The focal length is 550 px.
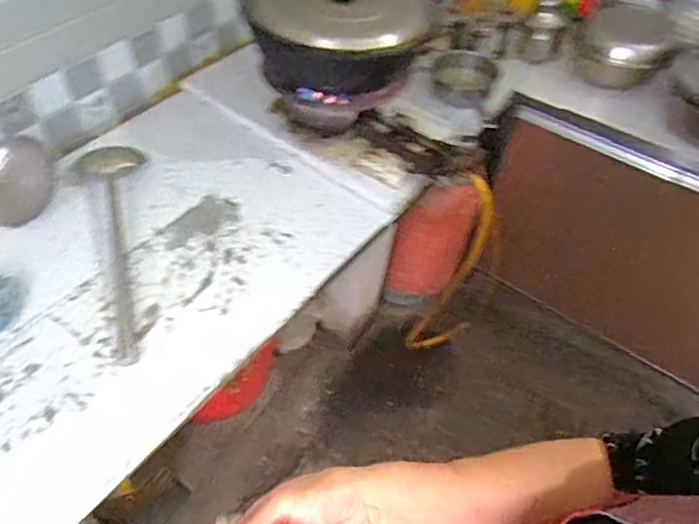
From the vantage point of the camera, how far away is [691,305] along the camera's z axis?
4.763 feet

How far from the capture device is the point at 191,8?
1.231 m

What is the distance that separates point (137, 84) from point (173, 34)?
0.471 ft

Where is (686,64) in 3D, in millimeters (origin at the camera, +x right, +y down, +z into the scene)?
(683, -400, 1172)

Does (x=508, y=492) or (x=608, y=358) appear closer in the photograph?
(x=508, y=492)

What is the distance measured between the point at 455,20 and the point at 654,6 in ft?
1.437

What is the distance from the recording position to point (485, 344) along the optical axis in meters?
1.655

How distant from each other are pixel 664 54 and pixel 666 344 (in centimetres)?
75.3

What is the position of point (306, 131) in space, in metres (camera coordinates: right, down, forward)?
(-0.094, -0.282, 1.194)

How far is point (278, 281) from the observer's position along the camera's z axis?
94.3cm

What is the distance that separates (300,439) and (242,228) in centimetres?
75.9

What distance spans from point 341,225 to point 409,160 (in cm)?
19.5

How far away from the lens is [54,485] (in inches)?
27.30

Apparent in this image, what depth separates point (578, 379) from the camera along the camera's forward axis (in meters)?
1.625

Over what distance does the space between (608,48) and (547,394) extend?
0.949 m

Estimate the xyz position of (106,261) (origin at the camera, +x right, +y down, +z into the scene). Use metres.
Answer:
(-0.417, -0.001, 0.923)

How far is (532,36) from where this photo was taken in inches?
52.47

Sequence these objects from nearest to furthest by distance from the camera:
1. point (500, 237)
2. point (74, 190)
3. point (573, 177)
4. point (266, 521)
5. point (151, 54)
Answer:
point (266, 521) → point (74, 190) → point (151, 54) → point (573, 177) → point (500, 237)

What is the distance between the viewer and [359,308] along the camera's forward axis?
159.0 centimetres

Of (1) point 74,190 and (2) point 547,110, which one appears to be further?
(2) point 547,110

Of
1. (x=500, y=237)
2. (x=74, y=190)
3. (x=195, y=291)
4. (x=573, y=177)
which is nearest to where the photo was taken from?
(x=195, y=291)

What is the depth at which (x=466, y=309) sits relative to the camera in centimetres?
163.9

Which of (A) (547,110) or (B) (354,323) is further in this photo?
(B) (354,323)
